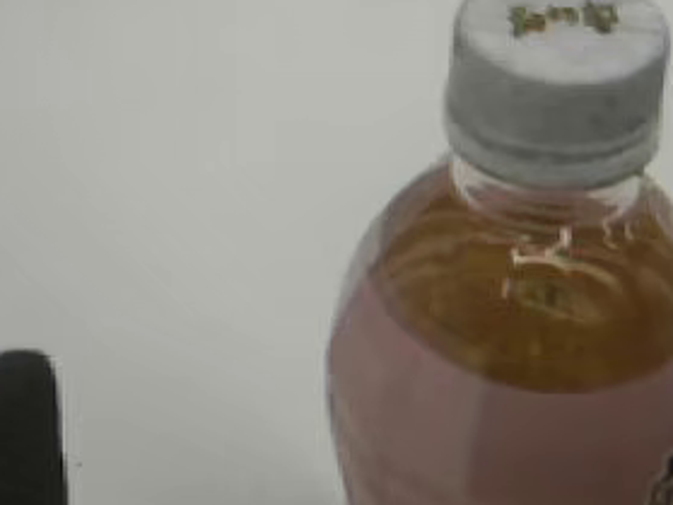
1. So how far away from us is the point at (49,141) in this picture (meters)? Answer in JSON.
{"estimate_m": 0.445}
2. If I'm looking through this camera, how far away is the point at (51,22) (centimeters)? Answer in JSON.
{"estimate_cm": 51.0}
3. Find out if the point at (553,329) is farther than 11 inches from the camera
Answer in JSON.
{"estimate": false}
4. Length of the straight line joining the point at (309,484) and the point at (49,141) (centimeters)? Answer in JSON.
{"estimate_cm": 18.6}
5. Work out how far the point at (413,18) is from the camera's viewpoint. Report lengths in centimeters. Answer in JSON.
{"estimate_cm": 50.7}
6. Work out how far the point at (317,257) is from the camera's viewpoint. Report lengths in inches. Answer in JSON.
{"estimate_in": 15.3}
